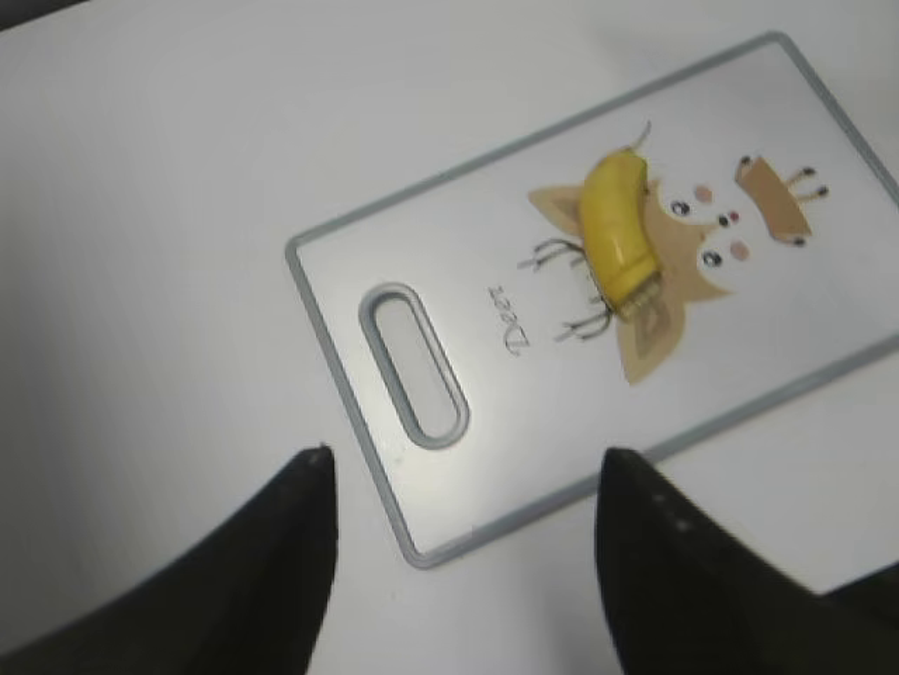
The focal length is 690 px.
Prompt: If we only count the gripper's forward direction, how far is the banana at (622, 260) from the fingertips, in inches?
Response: 11.0 inches

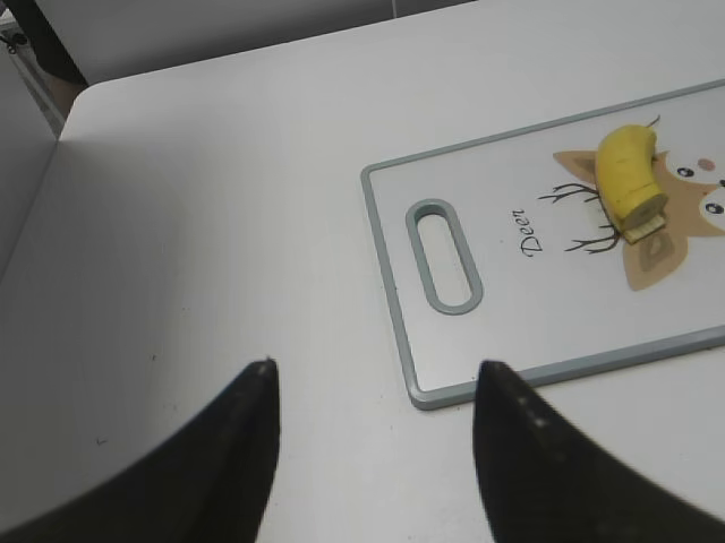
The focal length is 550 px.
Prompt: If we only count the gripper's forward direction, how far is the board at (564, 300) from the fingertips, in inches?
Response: 9.2 inches

